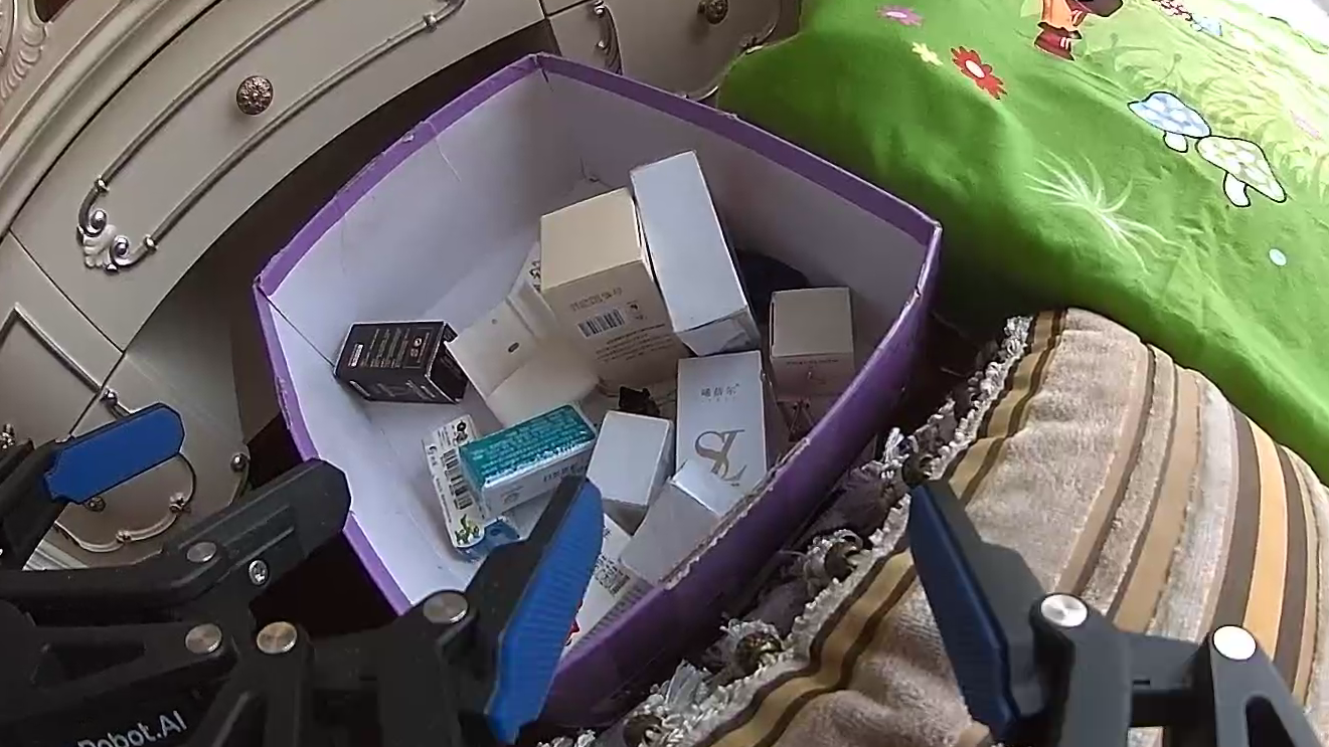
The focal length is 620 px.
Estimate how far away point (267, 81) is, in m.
0.298
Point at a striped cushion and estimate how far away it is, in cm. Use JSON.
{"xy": [1130, 469], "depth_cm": 12.8}
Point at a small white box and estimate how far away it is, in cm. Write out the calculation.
Position in the image: (688, 250)
Edges: (655, 272), (727, 246)
Size in pixels = sqrt((727 - 655)^2 + (272 - 246)^2) = 77 px
Real size: about 3.4 cm
Distance from the camera = focal length * real size / size in pixels = 620 * 3.4 / 77 = 27.4 cm
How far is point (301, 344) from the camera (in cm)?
30.4
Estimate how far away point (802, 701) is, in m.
0.110
